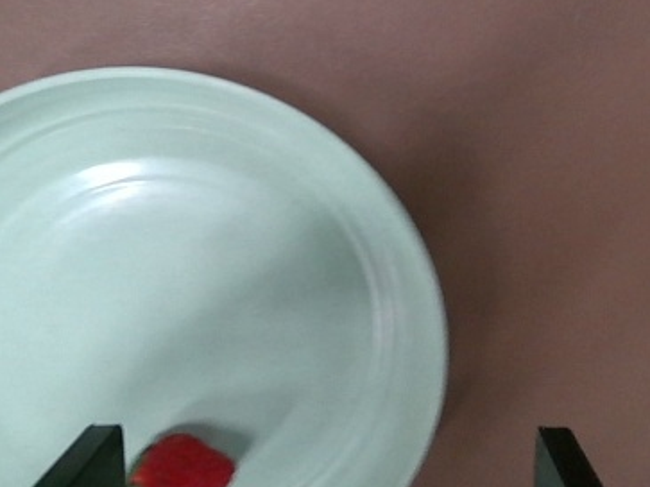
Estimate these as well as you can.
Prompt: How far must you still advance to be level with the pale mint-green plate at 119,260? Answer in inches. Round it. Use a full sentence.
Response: To be level with the pale mint-green plate at 119,260, the gripper must still advance 3 in.

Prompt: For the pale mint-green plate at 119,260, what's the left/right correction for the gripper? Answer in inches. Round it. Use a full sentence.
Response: Relative to the jaws, the side-to-side position of the pale mint-green plate at 119,260 is 3 in left.

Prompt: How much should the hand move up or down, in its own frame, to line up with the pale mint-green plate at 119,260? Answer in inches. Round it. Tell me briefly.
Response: Move the gripper 1 in up.

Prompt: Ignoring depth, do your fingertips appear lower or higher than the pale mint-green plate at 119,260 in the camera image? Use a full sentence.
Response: The fingertips are lower in the camera image.

